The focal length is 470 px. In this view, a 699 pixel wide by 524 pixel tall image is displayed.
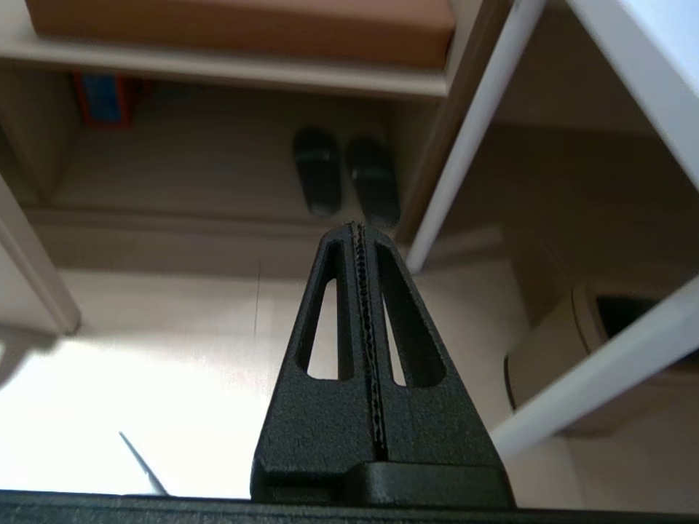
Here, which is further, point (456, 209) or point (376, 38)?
point (456, 209)

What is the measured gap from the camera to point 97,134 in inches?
42.61

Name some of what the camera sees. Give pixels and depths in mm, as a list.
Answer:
- slippers (321, 175): 1085 mm

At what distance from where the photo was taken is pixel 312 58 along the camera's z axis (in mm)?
779

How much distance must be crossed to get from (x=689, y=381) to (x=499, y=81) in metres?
0.512

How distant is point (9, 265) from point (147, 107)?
61.5cm

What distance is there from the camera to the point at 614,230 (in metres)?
1.261

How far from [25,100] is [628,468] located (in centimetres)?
136.7

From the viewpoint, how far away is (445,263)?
3.691 ft

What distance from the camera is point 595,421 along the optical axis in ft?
2.764

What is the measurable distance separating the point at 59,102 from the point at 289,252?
0.617 metres

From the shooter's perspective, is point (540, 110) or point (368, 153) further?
point (540, 110)

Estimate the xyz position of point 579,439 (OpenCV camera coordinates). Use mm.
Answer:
(437, 342, 926)

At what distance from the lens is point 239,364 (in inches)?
35.69

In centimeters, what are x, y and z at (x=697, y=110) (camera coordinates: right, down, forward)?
(21.9, -9.6, 31.2)

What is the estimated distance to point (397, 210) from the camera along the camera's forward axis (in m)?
1.063

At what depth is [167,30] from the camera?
0.722m

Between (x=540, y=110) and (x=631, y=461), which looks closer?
(x=631, y=461)
